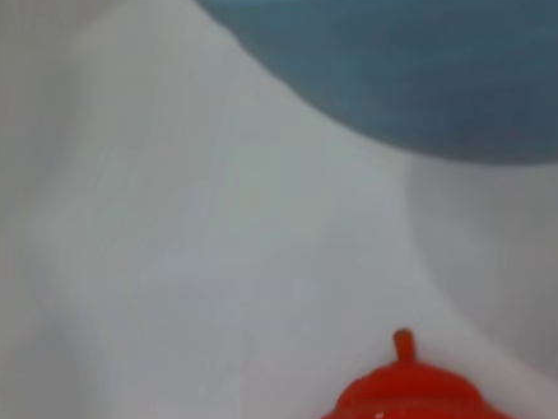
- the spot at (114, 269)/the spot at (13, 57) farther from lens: the spot at (13, 57)
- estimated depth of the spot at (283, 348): 23.9 centimeters
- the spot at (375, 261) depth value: 24.9 centimeters
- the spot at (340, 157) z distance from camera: 27.3 centimeters
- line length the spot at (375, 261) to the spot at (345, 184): 3.2 centimeters
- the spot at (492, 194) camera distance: 25.5 centimeters
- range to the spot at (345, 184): 26.7 centimeters
